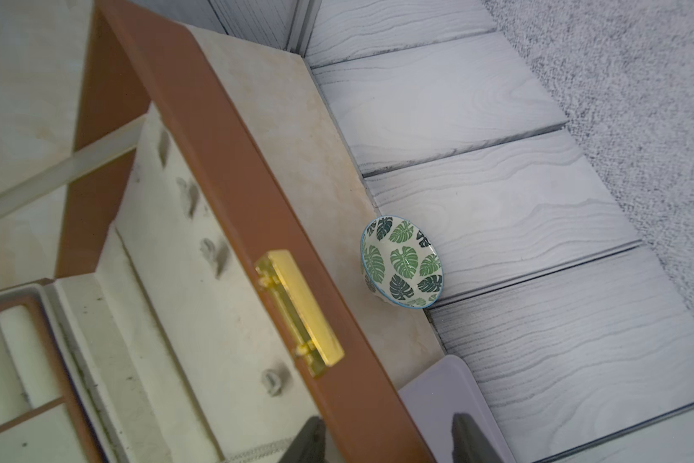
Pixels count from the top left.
**Check whether the end effector's approach axis comes within 5.1 centimetres of the leaf-patterned bowl at column 403, row 272. (yes/no)**
no

**Give me the range from the camera to the leaf-patterned bowl at column 403, row 272. A rough figure will do. Don't use digits.**
thirty-eight centimetres

